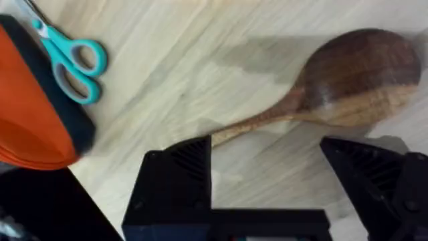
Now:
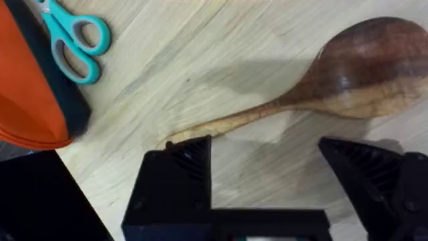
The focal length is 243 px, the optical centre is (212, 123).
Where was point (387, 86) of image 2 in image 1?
[373, 94]
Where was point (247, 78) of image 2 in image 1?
[238, 91]
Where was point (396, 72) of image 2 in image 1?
[381, 81]
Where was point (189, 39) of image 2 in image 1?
[180, 56]
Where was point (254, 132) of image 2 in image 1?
[249, 142]
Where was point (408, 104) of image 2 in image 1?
[394, 111]
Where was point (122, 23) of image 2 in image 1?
[117, 44]
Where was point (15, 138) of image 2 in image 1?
[27, 162]
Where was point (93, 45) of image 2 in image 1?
[92, 66]
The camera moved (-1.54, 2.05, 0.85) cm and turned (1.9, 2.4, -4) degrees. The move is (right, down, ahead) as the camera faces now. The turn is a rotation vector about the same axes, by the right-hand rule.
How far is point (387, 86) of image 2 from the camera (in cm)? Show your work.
Match in image 1: (373, 94)
Lens distortion: small
Without the rotation = (373, 94) rotated by (-1.9, -2.4, 4) degrees = (360, 113)
Shift in x = 360 − 387 = -27 px
Pixels from centre = 360 − 212 = 148 px
Depth = (focal length × move right − pixels from centre × move ahead) ÷ shift = (243 × (-1.54) − 148 × 0.85) ÷ (-27) = (-374.22 − 125.8) ÷ (-27) = -500.02 ÷ (-27) = 18.5 cm
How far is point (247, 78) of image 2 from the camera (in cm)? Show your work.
Match in image 1: (238, 91)
Lens distortion: small
Without the rotation = (238, 91) rotated by (-1.9, -2.4, 4) degrees = (230, 101)
Shift in y = 101 − 78 = 23 px
Pixels from centre = 101 − 123 = -22 px
Depth = (focal length × move down − pixels from centre × move ahead) ÷ shift = (243 × 2.05 − (-22) × 0.85) ÷ 23 = (498.15 − (-18.7)) ÷ 23 = 516.85 ÷ 23 = 22.5 cm
